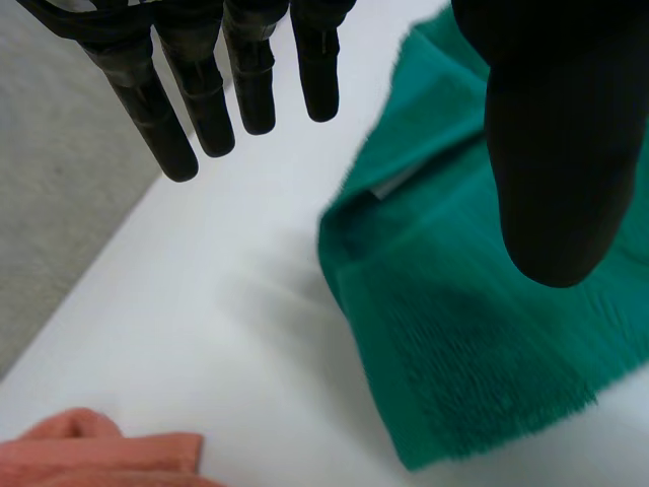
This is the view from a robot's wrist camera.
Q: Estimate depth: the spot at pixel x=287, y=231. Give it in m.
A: 0.295 m
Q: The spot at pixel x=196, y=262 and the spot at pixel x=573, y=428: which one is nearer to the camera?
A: the spot at pixel x=573, y=428
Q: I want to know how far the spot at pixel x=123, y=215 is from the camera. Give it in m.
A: 0.557 m
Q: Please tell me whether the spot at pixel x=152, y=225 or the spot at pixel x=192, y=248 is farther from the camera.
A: the spot at pixel x=152, y=225
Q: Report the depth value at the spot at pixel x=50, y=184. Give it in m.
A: 0.495 m
